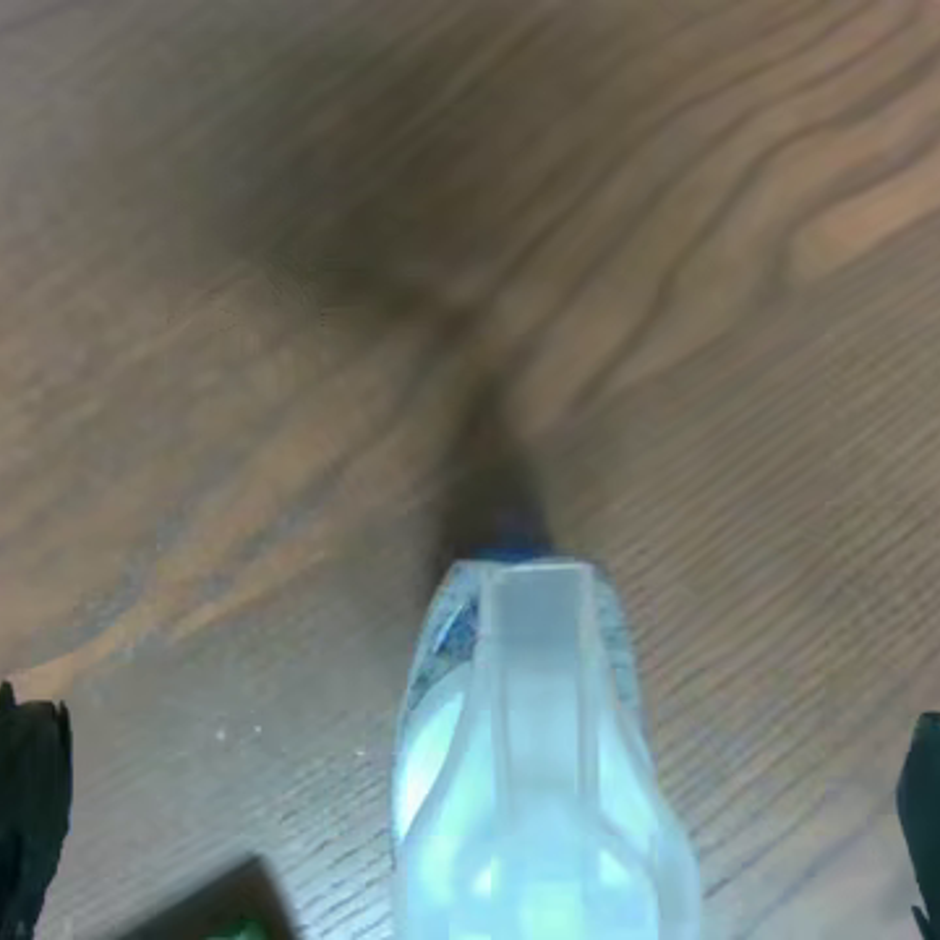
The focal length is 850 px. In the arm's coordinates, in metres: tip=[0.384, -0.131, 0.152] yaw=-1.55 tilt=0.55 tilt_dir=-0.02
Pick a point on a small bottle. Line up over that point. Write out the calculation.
Small bottle: pixel (547, 852)
Spot straight below the gripper: (481, 777)
Gap right in the image ~ 0.007 m
Gap up in the image ~ -0.007 m
Image right, in the arm's axes = (cos(yaw), sin(yaw)) = (cos(-1.55), sin(-1.55)) = (0.021, -1.000)
Image up, in the arm's axes = (-sin(yaw), cos(yaw)) = (1.000, 0.021)
Move = gap right * image right + gap up * image up = 0.007 * (0.021, -1.000) + (-0.007) * (1.000, 0.021) = (-0.007, -0.007) m
New position = tip + move = (0.384, -0.131) + (-0.007, -0.007) = (0.377, -0.138) m
Distance to move = sqrt((-0.007)**2 + (-0.007)**2) = 0.010 m
Lined up before moving (within 0.02 m)? 0.010 < 0.02, so yes
